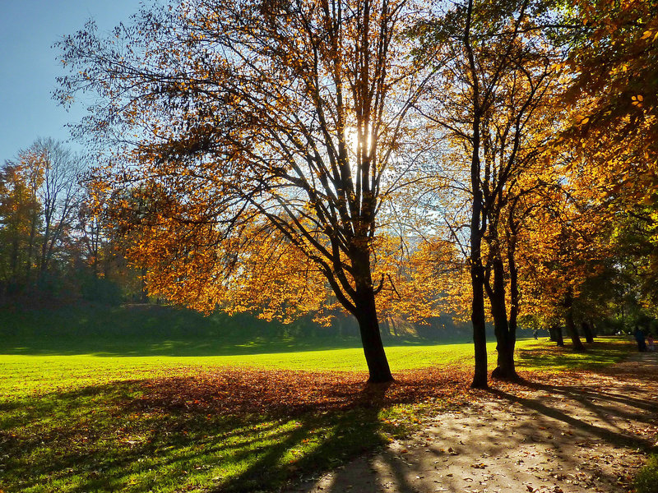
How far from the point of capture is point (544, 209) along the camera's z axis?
15609 mm

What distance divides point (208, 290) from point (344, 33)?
9.32m

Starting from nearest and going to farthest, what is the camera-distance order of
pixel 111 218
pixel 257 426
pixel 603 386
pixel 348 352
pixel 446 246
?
pixel 257 426, pixel 111 218, pixel 603 386, pixel 446 246, pixel 348 352

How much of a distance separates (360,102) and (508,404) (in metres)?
8.72

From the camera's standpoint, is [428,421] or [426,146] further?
[426,146]

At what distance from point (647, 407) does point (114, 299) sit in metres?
56.2

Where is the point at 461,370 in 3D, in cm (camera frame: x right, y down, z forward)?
(628, 586, 2014)

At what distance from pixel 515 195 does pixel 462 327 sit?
68.2m

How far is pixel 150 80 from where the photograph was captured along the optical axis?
37.8 ft

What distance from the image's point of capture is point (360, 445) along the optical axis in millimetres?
6984

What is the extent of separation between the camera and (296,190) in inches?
623

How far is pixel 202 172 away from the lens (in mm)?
11070

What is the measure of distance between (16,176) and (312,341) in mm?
38498

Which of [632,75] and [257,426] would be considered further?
[257,426]

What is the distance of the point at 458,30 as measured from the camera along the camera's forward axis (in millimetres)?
9227

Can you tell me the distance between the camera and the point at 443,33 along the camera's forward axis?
8.92 m

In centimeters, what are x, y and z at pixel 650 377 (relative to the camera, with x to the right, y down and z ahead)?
(1202, 491, 1594)

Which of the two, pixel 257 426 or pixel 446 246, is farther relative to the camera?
pixel 446 246

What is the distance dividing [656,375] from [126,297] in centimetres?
5650

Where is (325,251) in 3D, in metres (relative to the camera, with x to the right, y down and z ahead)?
(-0.12, 0.15, 13.80)

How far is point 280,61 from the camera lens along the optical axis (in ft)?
37.9

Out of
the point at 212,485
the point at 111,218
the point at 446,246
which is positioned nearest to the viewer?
the point at 212,485

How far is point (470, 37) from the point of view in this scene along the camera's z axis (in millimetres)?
8812
